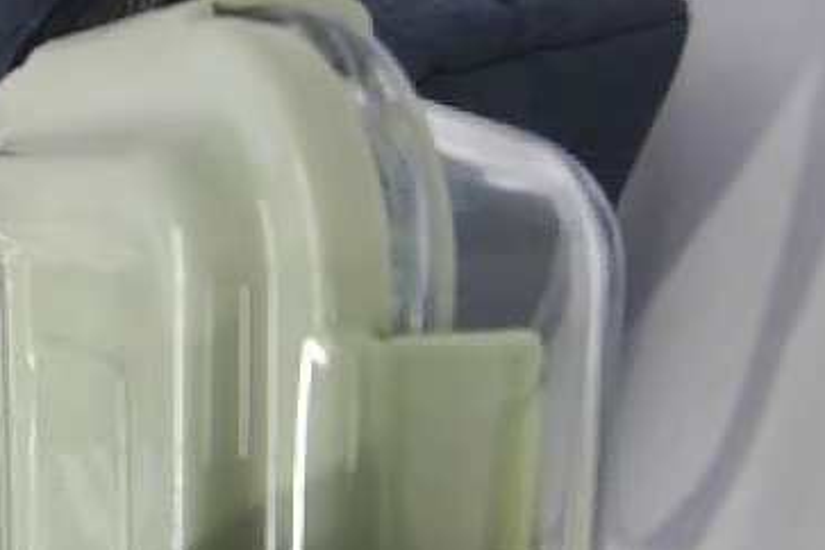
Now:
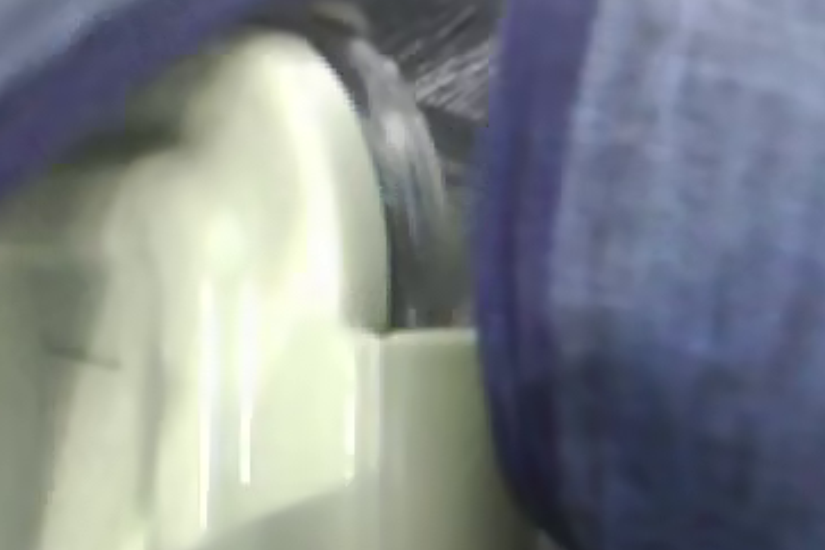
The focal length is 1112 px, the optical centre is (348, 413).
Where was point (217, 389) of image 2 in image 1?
moved
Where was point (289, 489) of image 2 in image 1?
moved
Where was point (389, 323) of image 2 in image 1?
moved
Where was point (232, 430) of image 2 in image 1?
moved
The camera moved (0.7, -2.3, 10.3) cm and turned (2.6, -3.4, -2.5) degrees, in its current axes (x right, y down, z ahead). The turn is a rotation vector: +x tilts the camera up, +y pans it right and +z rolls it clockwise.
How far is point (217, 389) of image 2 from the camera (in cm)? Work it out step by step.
Same point in image 1: it moved, so can't triangulate
Estimated depth ≈ 9.8 cm
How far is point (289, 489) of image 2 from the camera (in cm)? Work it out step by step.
Same point in image 1: it moved, so can't triangulate
Estimated depth ≈ 9.7 cm
